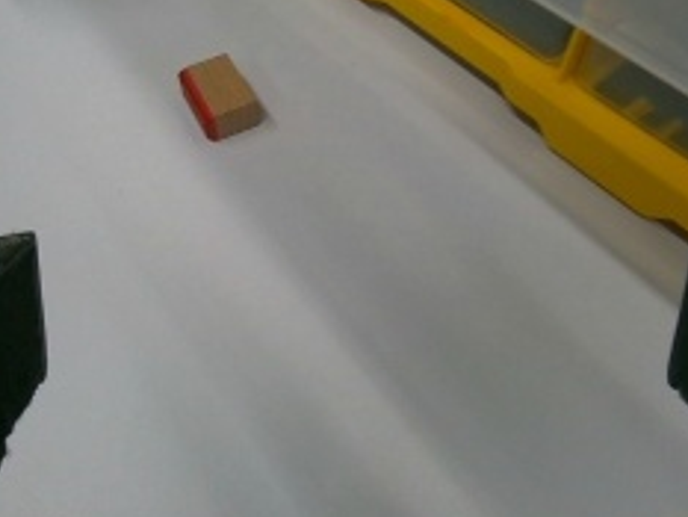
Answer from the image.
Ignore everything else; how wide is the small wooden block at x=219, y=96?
About 2.6 centimeters, judging by the image.

